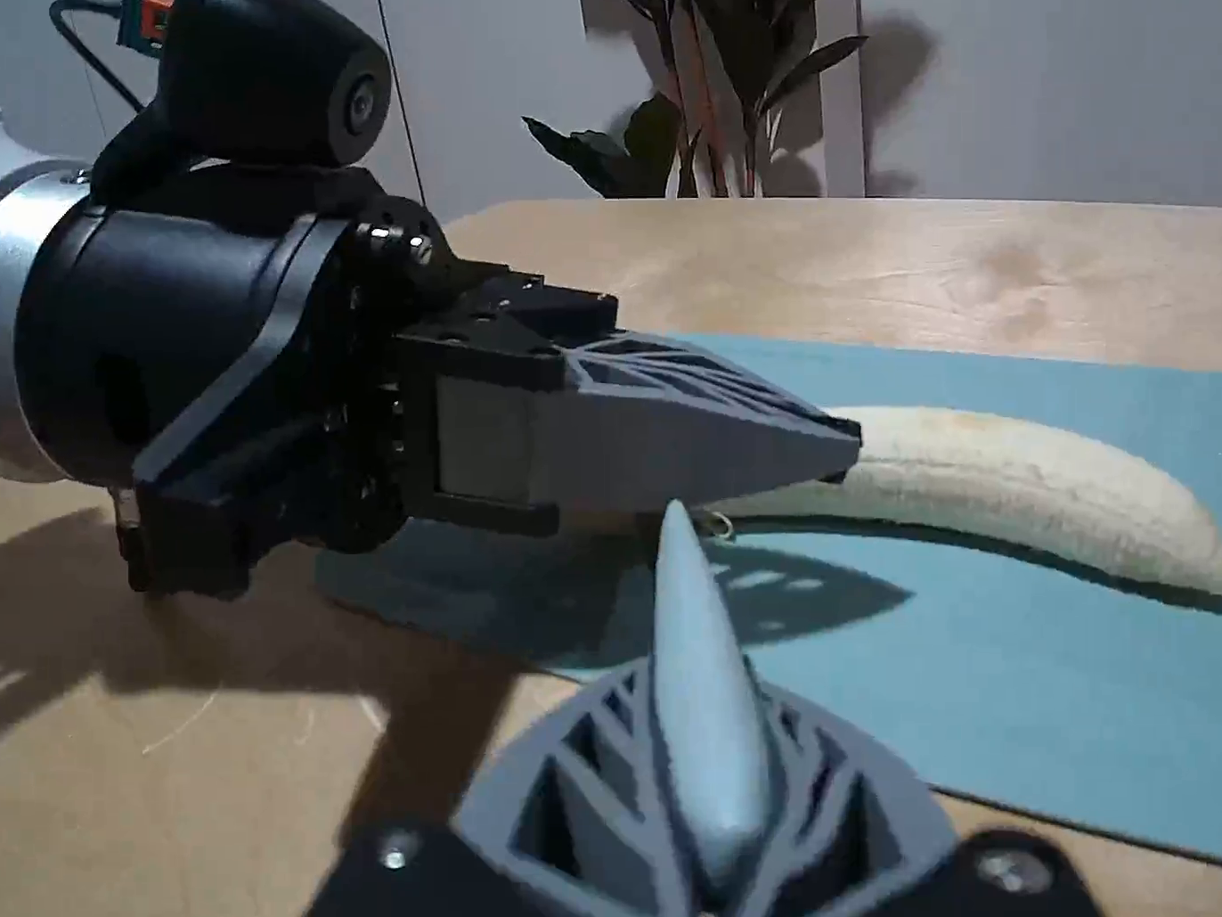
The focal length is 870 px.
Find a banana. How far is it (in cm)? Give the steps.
Location: (1007, 479)
Edge pixels: (976, 536), (995, 416)
Size in the image = √((995 − 976)² + (536 − 416)²) = 121 px
True size ≈ 2.9 cm
Depth = focal length × true size ÷ size in the image = 870 × 2.9 ÷ 121 = 20.9 cm
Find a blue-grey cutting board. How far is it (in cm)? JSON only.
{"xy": [1039, 689], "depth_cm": 16.6}
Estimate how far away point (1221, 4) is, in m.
1.264
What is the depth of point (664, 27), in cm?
143.9
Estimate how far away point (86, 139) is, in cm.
194.0
